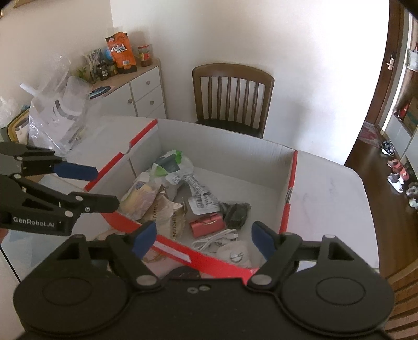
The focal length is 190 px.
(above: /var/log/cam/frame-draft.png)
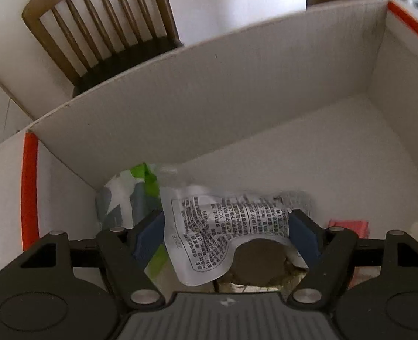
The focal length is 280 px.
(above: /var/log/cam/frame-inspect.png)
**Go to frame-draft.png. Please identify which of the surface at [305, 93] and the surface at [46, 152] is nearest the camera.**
the surface at [46, 152]

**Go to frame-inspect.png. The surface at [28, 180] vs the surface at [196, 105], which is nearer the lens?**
the surface at [28, 180]

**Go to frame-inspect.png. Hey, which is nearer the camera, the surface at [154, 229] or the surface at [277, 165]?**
the surface at [154, 229]

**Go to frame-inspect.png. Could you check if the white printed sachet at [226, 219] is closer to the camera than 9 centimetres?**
no

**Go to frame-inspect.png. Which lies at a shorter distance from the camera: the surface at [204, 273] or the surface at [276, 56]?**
the surface at [204, 273]

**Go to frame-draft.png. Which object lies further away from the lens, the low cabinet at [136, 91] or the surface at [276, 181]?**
the low cabinet at [136, 91]

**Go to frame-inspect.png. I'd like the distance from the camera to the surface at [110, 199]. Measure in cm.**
20.4 centimetres

